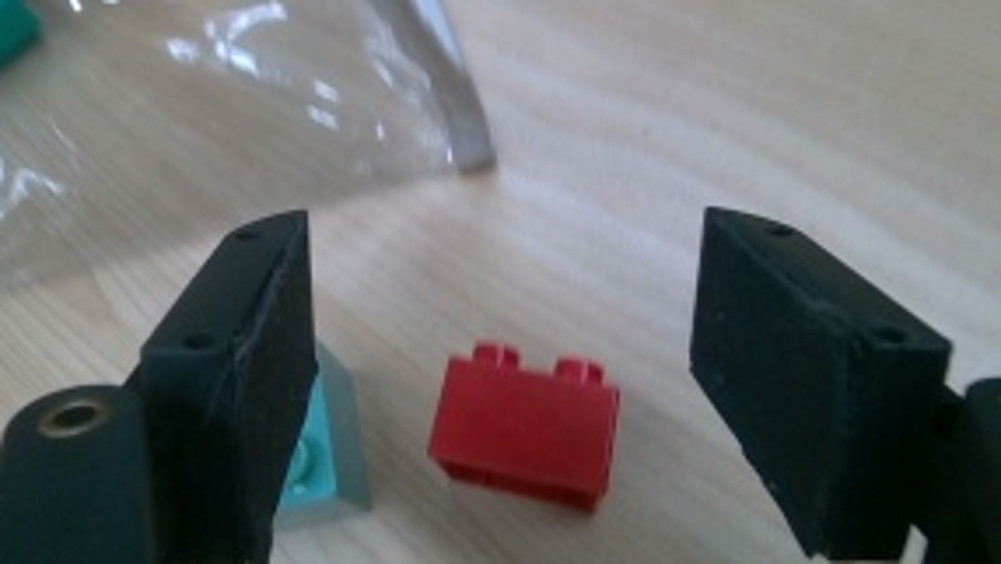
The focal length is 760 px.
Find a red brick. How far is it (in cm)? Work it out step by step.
Location: (523, 425)
Edge pixels: (437, 403), (615, 442)
Apparent span = sqrt((615 - 437)**2 + (442 - 403)**2) = 182 px
Real span ~ 3.2 cm
Distance = focal length * real span / apparent span = 760 * 3.2 / 182 = 13.4 cm
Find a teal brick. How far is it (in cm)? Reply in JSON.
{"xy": [320, 446], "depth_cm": 13.9}
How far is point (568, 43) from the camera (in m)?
0.208
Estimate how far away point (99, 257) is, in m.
0.198
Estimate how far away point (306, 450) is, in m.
0.136
